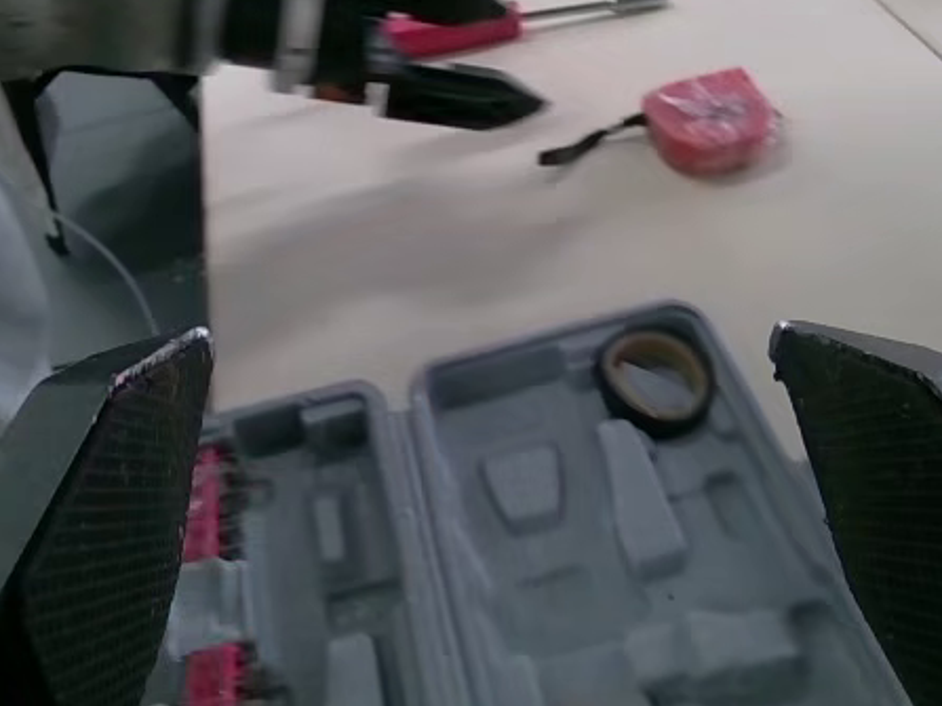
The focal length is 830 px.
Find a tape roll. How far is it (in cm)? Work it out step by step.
Location: (639, 348)
Opposite edges: (603, 349), (707, 410)
Apparent span = sqrt((707 - 603)^2 + (410 - 349)^2) = 121 px
True span ≈ 4.4 cm
Distance = focal length * true span / apparent span = 830 * 4.4 / 121 = 30.2 cm
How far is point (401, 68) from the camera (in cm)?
34.8
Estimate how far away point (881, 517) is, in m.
0.081
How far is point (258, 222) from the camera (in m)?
0.429
